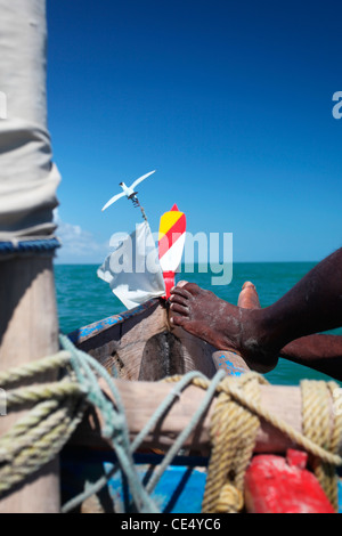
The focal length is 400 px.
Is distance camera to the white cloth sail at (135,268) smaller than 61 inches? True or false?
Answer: True
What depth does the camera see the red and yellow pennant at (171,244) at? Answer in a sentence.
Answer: It's about 44.7 inches away.
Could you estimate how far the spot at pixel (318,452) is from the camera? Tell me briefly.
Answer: Somewhere near 12.1 inches.
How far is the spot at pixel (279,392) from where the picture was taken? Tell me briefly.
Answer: 12.9 inches.
